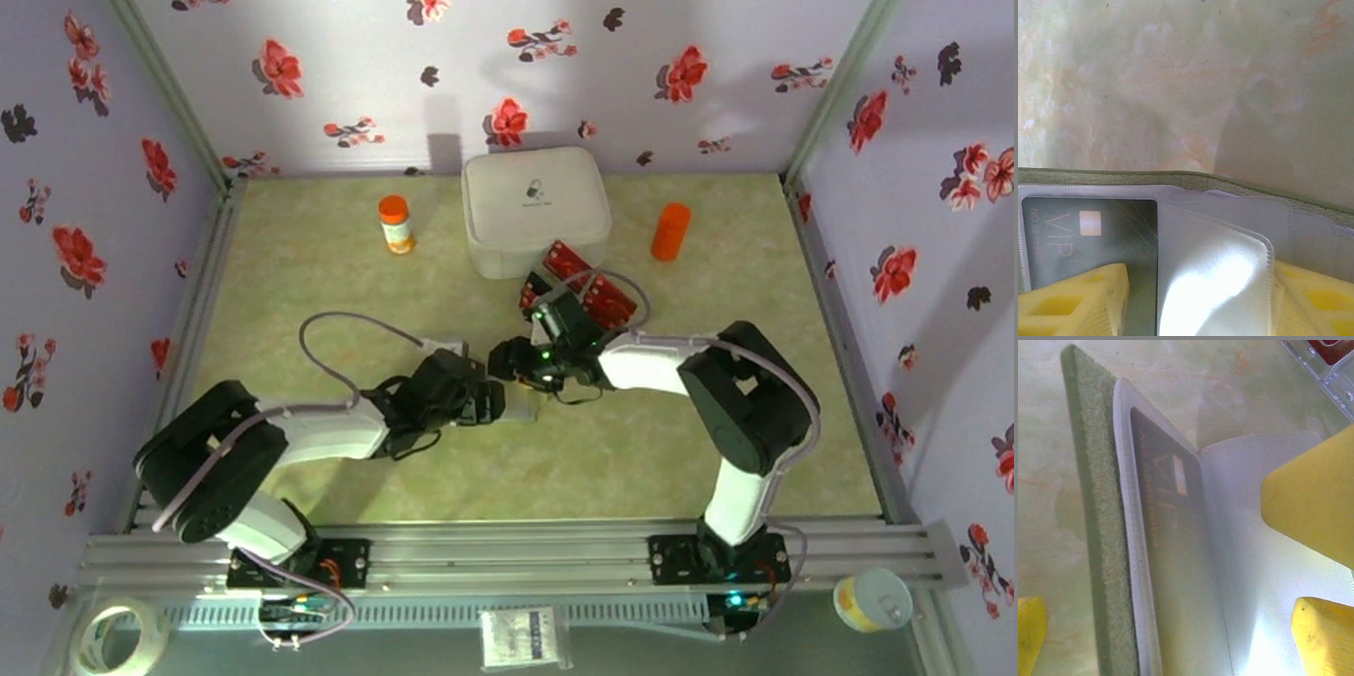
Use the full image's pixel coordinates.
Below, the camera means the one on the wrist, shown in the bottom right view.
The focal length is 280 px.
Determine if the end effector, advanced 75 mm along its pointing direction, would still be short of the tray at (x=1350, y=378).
Yes
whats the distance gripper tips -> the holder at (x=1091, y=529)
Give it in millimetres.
About 51 mm.
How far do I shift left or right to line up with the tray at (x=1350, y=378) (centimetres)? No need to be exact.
11 cm right, roughly.
